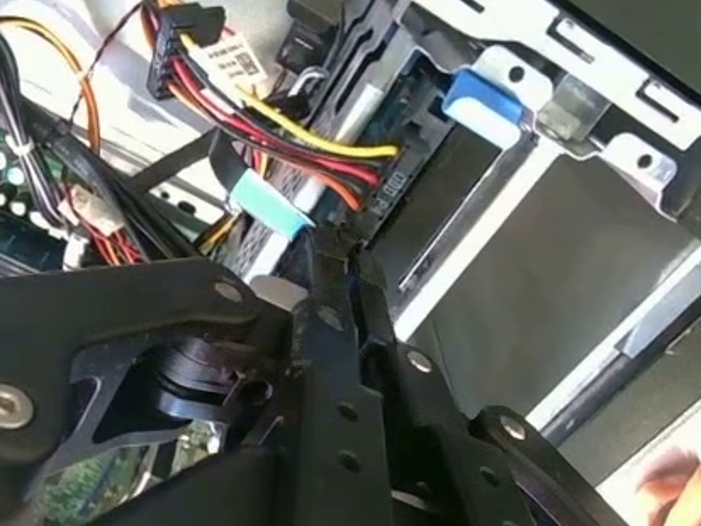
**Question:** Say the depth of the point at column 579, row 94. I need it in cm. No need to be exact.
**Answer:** About 16 centimeters

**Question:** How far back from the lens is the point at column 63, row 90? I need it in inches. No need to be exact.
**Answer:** About 11 inches

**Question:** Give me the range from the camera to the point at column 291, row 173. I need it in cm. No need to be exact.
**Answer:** About 18 centimeters

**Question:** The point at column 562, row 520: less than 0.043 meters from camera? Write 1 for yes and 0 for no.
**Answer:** 0

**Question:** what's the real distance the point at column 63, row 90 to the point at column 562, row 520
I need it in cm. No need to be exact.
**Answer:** About 27 centimeters

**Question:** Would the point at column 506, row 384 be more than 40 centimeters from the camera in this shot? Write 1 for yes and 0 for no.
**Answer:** 0

